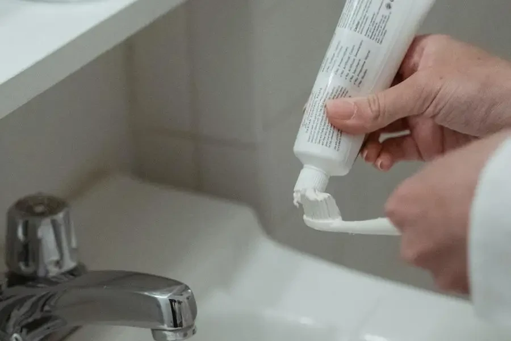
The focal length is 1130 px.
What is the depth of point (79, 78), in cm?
79.6
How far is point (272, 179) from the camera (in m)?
0.87
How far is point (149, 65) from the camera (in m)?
0.85
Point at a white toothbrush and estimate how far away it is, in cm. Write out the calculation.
Position in the image: (333, 219)
Edges: (301, 204), (399, 234)
Apparent span = √((399 - 301)² + (234 - 204)²) = 102 px
True span ≈ 6.3 cm
Distance from the camera = focal length · true span / apparent span = 1130 · 6.3 / 102 = 69.8 cm
